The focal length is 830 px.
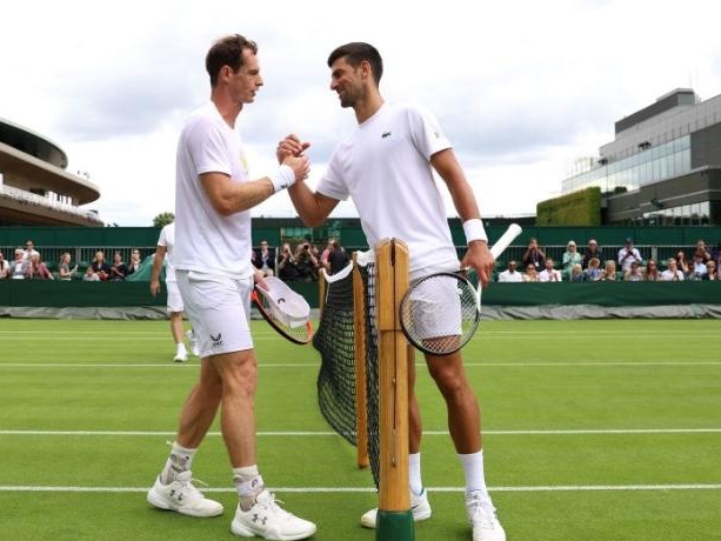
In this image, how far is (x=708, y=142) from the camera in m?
65.5

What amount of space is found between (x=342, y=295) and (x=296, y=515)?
2033mm

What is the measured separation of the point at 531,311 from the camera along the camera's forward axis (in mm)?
19785

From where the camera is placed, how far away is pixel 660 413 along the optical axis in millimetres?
7221

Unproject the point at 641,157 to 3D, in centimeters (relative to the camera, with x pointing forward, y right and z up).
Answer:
(7745, 2570, 1038)

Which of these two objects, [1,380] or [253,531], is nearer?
[253,531]

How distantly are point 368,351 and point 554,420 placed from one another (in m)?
3.06

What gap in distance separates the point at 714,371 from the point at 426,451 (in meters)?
5.75

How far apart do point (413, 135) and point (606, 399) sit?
4.89 meters

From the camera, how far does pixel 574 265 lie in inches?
846

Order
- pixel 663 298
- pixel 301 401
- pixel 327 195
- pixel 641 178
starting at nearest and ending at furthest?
pixel 327 195 → pixel 301 401 → pixel 663 298 → pixel 641 178

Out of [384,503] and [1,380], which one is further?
[1,380]

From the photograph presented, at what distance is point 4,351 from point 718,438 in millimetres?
10088

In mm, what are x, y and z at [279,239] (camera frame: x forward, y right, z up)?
(26895, -2634, 1010)

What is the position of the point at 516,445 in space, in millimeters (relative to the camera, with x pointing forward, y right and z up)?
(5952, 1110, -1242)

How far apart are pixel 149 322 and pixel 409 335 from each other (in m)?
16.2

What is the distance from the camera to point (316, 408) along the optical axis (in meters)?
7.58

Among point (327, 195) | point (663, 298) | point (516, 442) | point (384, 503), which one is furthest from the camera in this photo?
point (663, 298)

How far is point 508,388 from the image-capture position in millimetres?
8707

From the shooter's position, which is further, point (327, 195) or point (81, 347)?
point (81, 347)

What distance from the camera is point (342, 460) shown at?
550 cm

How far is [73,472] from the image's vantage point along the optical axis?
5088mm

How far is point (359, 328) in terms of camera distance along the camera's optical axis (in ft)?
16.9
